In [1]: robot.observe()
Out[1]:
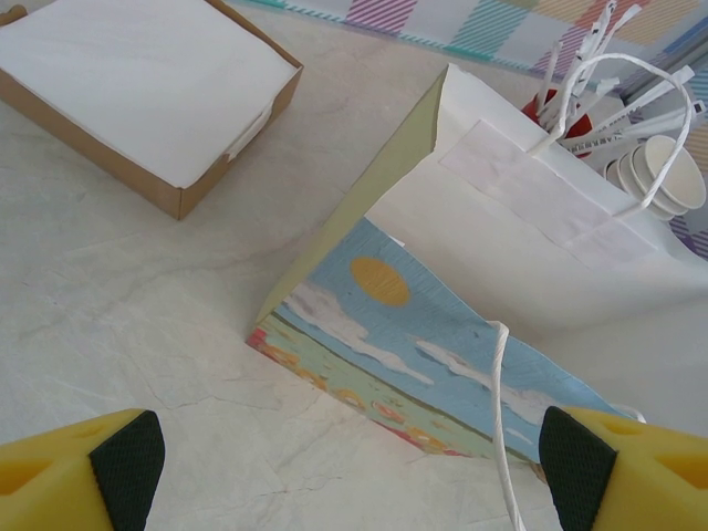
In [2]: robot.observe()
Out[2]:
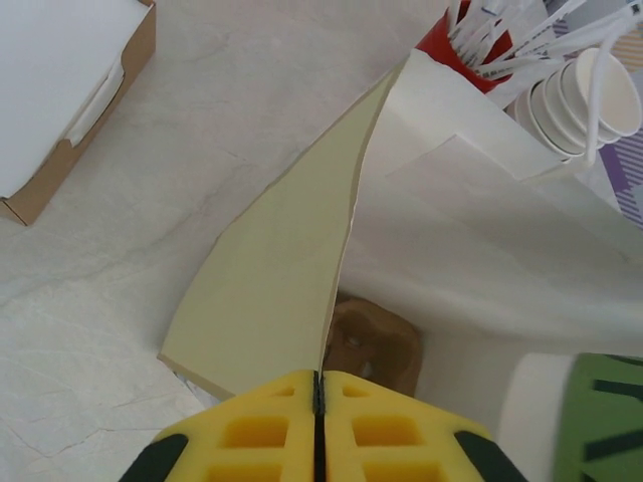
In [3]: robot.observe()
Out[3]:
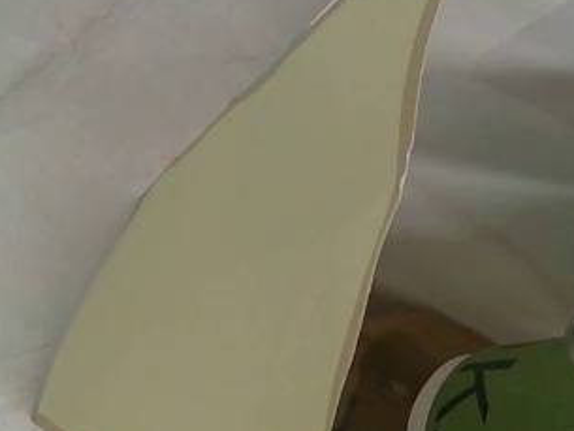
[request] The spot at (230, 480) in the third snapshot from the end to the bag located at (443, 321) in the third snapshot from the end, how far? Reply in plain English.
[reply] A string stretched from the spot at (230, 480) in the third snapshot from the end to the bag located at (443, 321) in the third snapshot from the end would measure 26 cm.
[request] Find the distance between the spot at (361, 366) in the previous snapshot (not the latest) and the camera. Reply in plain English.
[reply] The depth of the spot at (361, 366) in the previous snapshot (not the latest) is 35 cm.
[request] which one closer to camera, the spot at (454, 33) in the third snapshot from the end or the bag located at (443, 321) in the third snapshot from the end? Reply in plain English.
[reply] The nearer to the camera, of the spot at (454, 33) in the third snapshot from the end and the bag located at (443, 321) in the third snapshot from the end, is the bag located at (443, 321) in the third snapshot from the end.
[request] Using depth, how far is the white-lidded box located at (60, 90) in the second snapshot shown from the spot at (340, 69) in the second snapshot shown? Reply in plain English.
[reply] The Euclidean distance from the white-lidded box located at (60, 90) in the second snapshot shown to the spot at (340, 69) in the second snapshot shown measures 29 cm.
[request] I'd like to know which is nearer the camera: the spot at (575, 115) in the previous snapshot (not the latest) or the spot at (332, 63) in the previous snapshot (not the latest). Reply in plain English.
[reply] Between the spot at (575, 115) in the previous snapshot (not the latest) and the spot at (332, 63) in the previous snapshot (not the latest), the one that comes first in depth is the spot at (575, 115) in the previous snapshot (not the latest).
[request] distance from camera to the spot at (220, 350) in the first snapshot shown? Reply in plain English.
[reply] From where the picture was taken, the spot at (220, 350) in the first snapshot shown is about 39 cm away.
